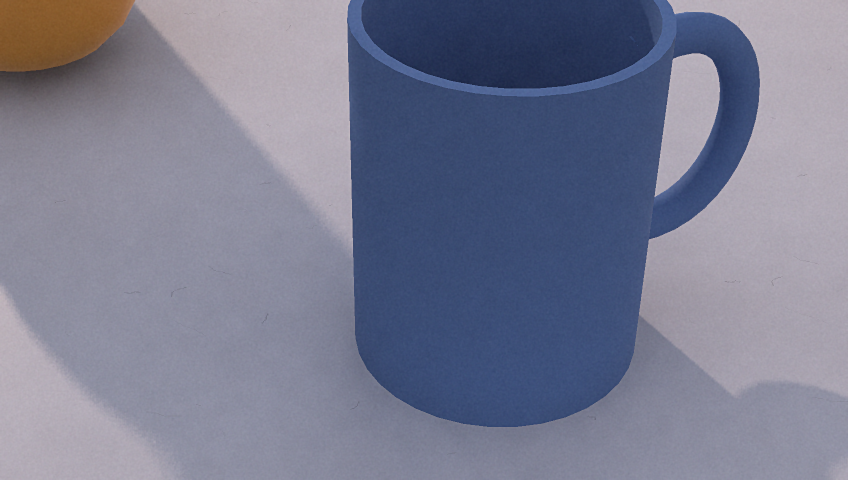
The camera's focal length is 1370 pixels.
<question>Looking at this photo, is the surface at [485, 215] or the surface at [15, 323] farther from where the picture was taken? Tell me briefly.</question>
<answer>The surface at [15, 323], I'd say.</answer>
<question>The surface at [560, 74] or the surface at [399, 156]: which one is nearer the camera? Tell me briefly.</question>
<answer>The surface at [399, 156] is closer.</answer>
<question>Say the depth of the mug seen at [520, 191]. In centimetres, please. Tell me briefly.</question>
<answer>It's about 28.4cm away.</answer>
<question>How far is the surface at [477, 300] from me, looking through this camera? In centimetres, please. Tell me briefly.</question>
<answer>About 30.2cm from the camera.</answer>
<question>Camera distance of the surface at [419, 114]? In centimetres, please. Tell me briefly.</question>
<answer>Somewhere near 28.0cm.</answer>
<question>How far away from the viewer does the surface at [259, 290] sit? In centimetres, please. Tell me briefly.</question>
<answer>36.4cm, roughly.</answer>
